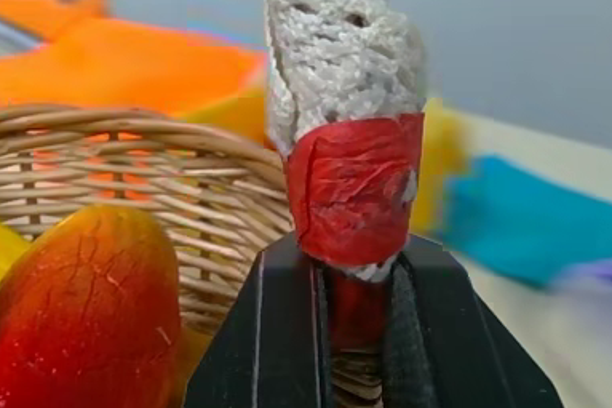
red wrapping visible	Yes.
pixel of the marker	No marker in view.
